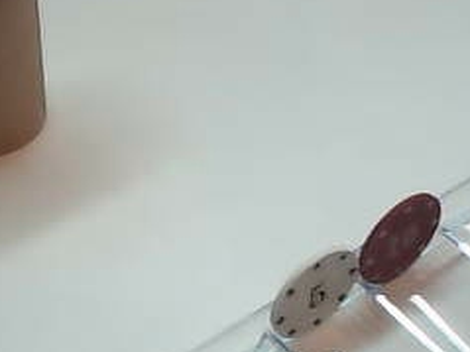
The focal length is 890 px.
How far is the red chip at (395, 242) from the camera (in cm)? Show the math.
Real size ≈ 3.7 cm
Edge pixels: (366, 279), (432, 196)
Apparent size = √((432 - 366)² + (279 - 196)²) = 106 px
Depth = focal length · real size / apparent size = 890 · 3.7 / 106 = 31.1 cm
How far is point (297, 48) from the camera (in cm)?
42.8
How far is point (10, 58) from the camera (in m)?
0.35
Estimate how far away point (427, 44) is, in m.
0.43
